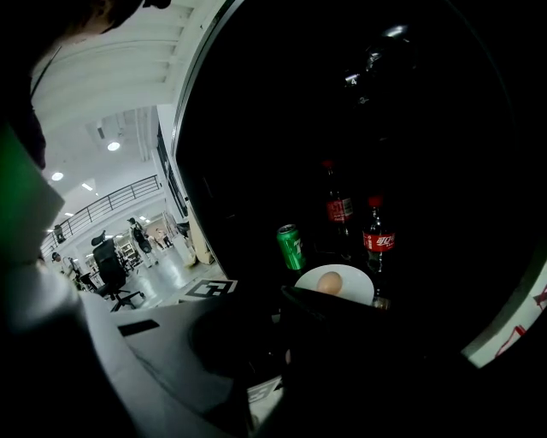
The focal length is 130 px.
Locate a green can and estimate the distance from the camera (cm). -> (291, 246), 30 cm
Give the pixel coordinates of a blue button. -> no blue button visible
